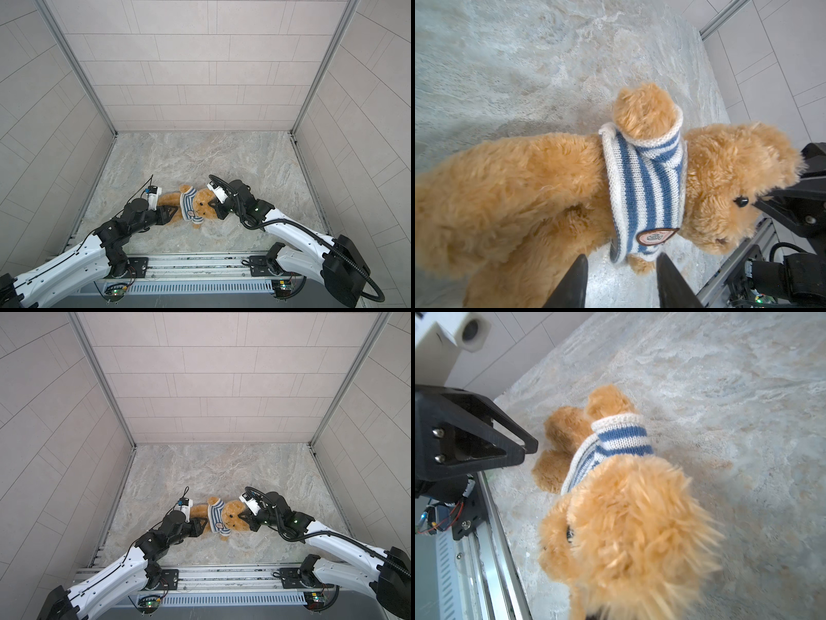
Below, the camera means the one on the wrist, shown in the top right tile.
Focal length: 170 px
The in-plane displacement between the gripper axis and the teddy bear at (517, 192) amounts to 5.7 cm to the left and 3.1 cm up.
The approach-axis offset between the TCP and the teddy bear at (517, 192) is 1.9 cm.
